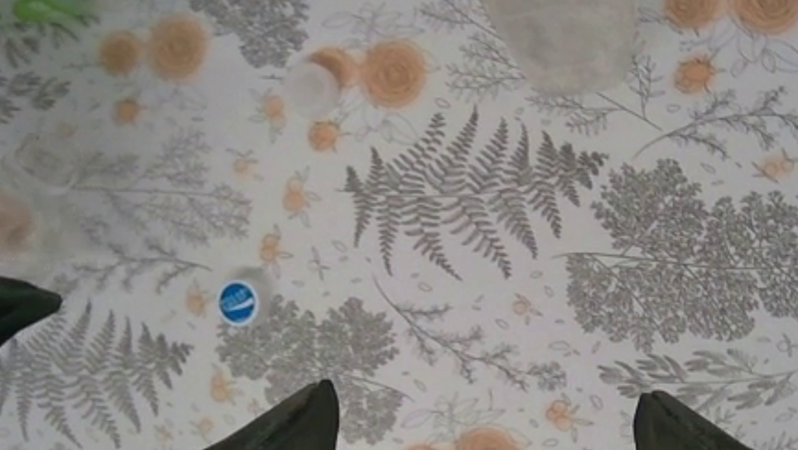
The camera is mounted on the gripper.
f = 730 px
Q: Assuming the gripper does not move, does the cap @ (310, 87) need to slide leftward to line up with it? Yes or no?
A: No.
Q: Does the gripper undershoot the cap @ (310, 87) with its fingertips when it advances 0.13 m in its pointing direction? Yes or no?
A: Yes.
